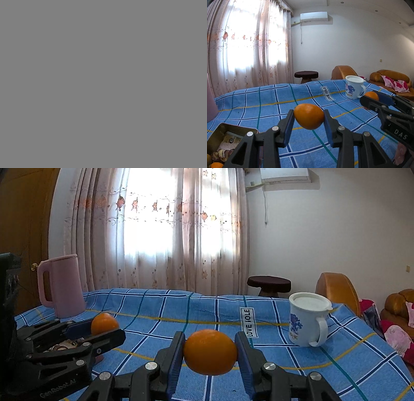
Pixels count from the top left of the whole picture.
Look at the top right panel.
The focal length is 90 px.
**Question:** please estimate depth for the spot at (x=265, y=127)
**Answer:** 20.7 cm

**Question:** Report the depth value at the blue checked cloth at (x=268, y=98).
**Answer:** 34.8 cm

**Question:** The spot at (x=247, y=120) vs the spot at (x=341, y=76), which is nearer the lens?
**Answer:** the spot at (x=247, y=120)

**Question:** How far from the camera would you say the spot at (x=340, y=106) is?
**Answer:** 33.2 cm

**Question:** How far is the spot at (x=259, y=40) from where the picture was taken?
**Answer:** 112.2 cm

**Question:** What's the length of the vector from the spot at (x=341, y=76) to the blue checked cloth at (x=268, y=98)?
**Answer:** 119.8 cm

